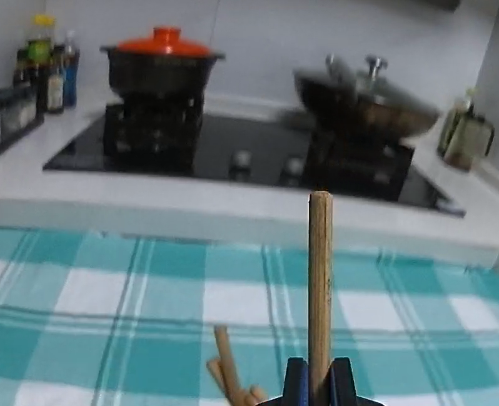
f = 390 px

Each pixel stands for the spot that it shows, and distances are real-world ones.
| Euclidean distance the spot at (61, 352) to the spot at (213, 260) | 0.231 m |
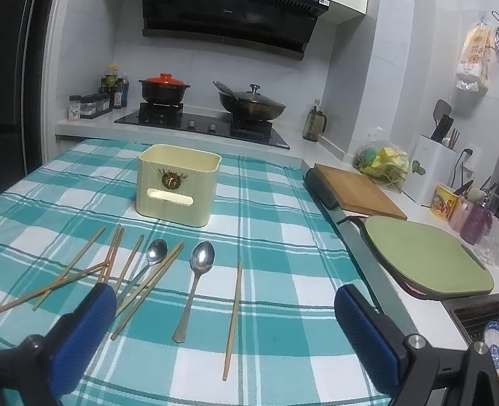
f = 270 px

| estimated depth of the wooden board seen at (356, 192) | 0.705 m |
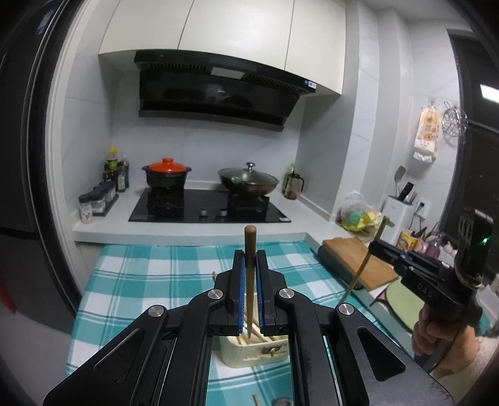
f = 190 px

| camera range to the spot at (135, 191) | 0.974 m |
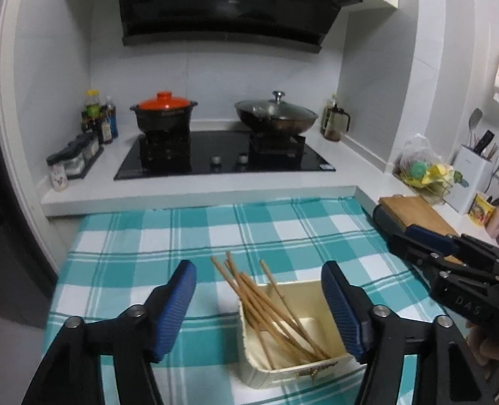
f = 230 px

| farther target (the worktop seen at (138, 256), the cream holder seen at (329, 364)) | the worktop |
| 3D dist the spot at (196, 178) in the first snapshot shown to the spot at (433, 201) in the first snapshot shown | 0.432 m |
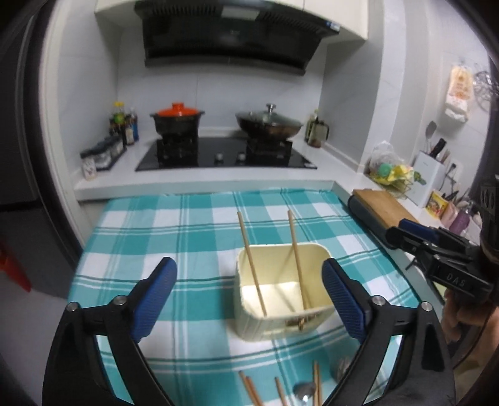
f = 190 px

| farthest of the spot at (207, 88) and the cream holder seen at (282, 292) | the spot at (207, 88) |
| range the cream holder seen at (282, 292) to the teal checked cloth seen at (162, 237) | 0.320 m |
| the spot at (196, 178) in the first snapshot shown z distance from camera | 0.592 m |
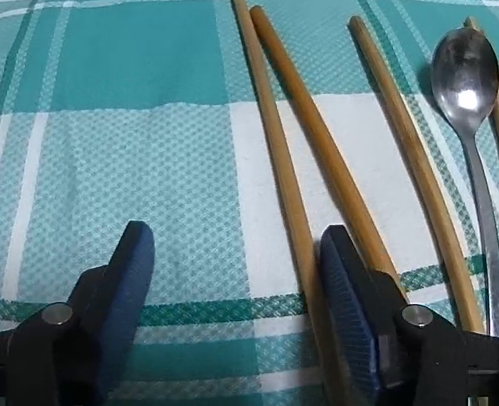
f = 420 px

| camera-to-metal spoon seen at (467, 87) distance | 0.149 m |
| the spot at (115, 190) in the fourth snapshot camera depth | 0.584 m |
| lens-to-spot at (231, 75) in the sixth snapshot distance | 0.161 m |
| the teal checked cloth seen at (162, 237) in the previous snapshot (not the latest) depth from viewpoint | 0.456 m |
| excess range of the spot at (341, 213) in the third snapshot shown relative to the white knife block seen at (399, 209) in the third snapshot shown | 0.211 m |
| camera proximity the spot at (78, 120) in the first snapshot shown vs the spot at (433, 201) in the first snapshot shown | the spot at (433, 201) in the first snapshot shown |
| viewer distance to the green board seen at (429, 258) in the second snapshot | 0.478 m |
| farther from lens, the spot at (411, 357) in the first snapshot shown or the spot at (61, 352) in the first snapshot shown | the spot at (411, 357) in the first snapshot shown |
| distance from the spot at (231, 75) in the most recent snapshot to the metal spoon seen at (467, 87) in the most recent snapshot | 0.098 m |
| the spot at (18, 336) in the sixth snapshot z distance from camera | 0.070 m |
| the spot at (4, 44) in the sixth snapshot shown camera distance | 0.162 m |
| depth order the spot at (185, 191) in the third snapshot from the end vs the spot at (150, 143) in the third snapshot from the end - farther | the spot at (150, 143) in the third snapshot from the end |
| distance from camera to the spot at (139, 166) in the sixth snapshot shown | 0.138 m |
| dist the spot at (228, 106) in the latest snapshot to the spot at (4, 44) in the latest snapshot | 0.114 m |
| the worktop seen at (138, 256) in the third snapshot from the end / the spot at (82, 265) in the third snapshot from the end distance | 0.147 m |
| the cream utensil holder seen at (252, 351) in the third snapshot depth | 0.277 m |
